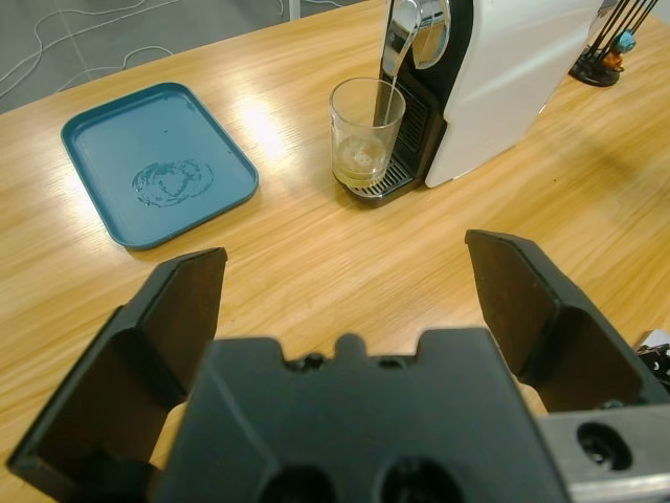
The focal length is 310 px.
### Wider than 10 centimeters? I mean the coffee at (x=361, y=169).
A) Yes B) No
B)

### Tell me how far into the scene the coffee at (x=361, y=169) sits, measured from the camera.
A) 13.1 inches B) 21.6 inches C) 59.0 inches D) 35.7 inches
A)

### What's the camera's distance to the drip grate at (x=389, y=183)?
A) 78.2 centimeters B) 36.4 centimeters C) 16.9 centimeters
B)

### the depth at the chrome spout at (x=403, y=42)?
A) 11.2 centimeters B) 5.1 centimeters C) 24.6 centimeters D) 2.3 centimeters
C)

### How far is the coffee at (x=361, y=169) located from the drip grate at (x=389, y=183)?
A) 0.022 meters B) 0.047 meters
B)

